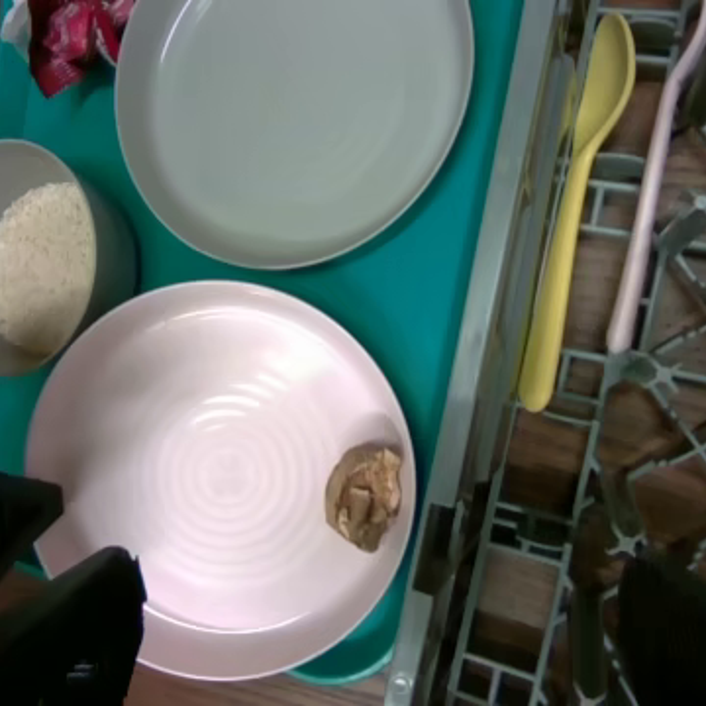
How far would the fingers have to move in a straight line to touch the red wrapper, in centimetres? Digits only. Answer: 33.5
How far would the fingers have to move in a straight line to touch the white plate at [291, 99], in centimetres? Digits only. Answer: 27.9
